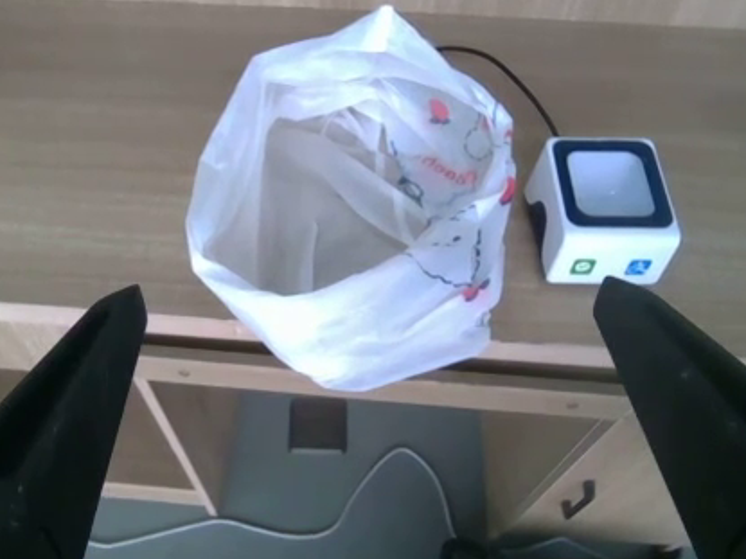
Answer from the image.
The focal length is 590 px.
- estimated width of the bag near (356, 191): 273 mm
- the bag near (356, 191) camera range: 538 mm
